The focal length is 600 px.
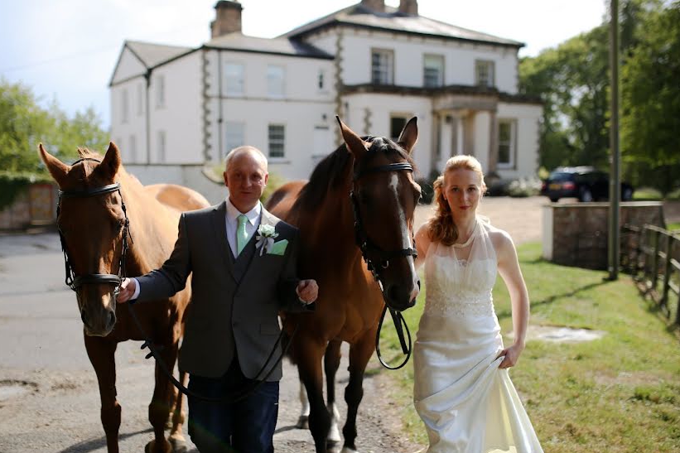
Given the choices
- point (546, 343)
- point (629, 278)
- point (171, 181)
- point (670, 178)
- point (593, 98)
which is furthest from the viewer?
point (593, 98)

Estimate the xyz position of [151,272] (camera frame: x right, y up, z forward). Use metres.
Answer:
(-1.03, -0.25, 3.26)

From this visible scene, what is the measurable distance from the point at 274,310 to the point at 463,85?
30715mm

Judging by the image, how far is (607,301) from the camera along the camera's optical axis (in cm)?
958

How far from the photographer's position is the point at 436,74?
113 feet

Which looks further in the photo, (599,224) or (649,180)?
(649,180)

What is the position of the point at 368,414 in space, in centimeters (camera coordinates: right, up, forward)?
(26, -166, 526)

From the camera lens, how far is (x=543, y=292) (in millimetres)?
9897

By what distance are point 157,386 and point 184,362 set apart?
834 mm

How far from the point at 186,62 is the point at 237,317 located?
95.8 ft

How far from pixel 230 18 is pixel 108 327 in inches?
1265

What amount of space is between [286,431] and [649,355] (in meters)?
4.25

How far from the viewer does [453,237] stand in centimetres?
354

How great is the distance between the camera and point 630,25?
42.1 m

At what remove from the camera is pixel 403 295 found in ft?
9.79

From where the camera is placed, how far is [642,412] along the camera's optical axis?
4.98 m

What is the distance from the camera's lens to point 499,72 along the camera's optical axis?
3637 cm

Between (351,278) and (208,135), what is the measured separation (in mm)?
26333

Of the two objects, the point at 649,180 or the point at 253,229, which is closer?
the point at 253,229

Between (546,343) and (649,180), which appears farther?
(649,180)

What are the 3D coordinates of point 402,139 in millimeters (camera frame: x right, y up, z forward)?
(371, 519, 3570)

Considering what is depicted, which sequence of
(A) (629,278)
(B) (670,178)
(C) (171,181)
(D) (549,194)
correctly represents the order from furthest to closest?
1. (B) (670,178)
2. (D) (549,194)
3. (C) (171,181)
4. (A) (629,278)

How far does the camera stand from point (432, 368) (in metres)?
3.47
